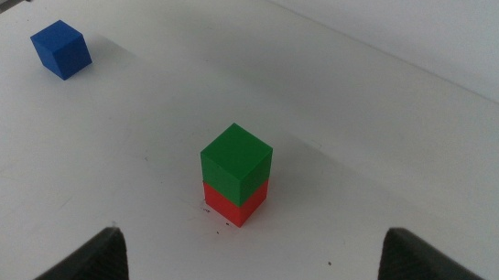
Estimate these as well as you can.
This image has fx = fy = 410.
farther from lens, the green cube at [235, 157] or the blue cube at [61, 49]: blue cube
